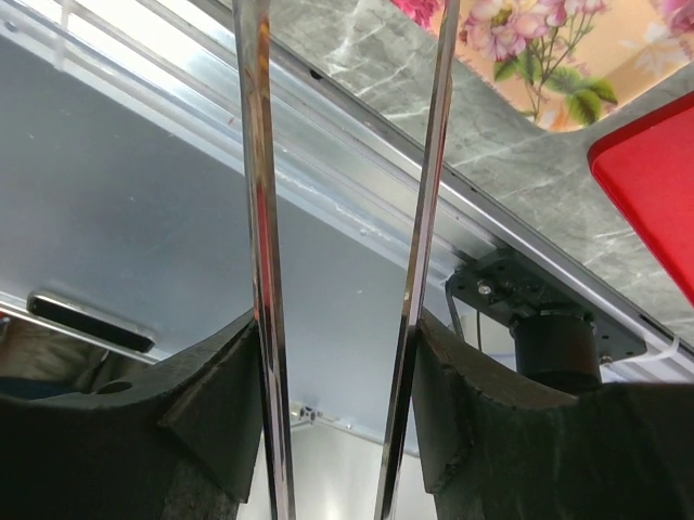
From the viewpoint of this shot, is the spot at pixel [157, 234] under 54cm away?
Yes
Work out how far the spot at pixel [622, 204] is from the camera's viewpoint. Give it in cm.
About 26.4cm
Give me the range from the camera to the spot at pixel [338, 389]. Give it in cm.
About 61.3cm
